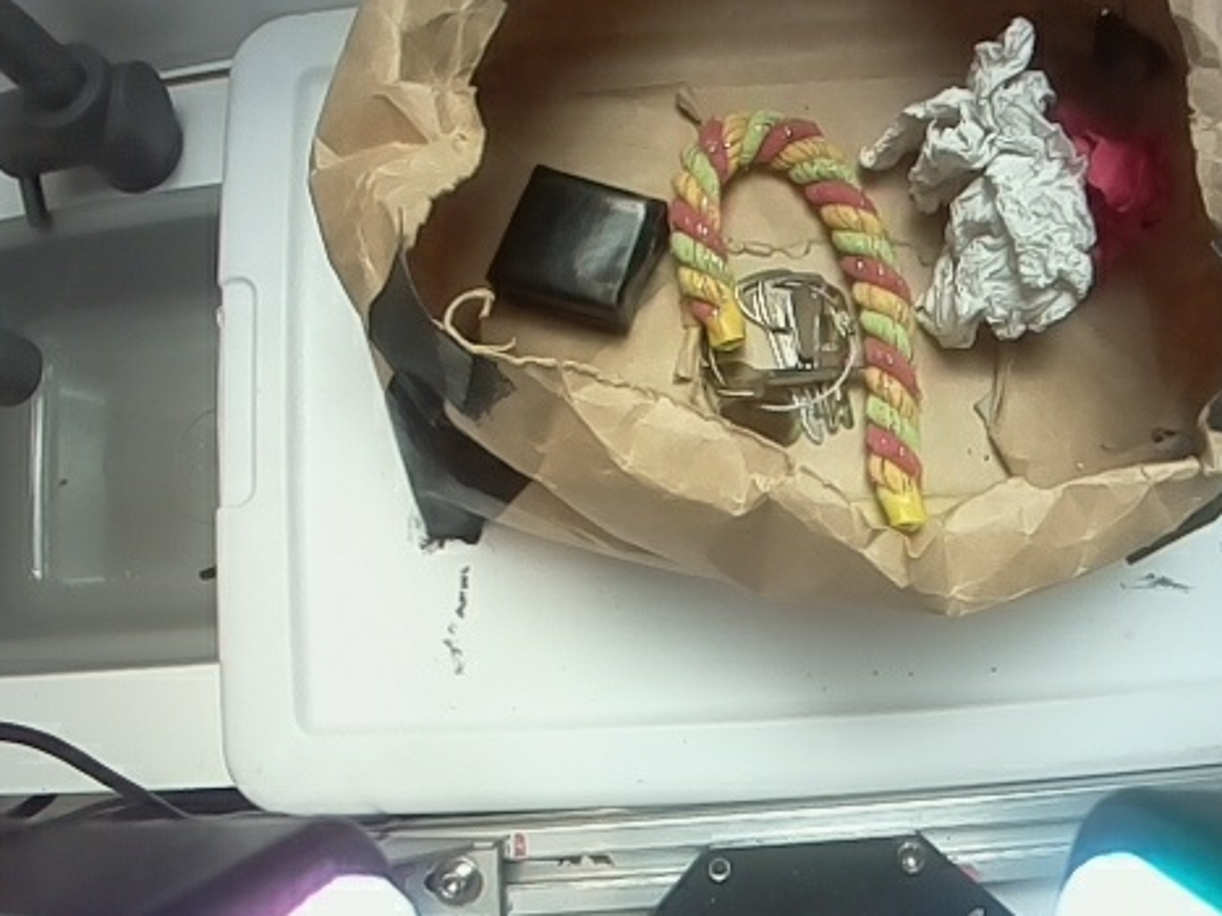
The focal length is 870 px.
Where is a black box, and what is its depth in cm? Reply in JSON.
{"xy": [579, 244], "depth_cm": 27.7}
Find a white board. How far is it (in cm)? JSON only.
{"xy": [828, 660], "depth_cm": 28.7}
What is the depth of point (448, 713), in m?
0.291
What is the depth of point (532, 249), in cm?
27.8
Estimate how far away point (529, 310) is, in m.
0.294
